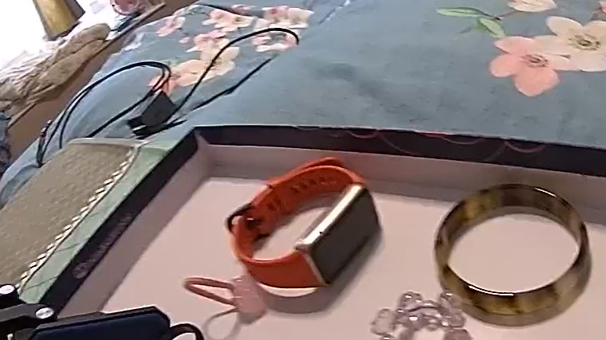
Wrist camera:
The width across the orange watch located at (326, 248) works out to 0.063 meters.
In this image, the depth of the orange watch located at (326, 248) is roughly 0.197 meters.
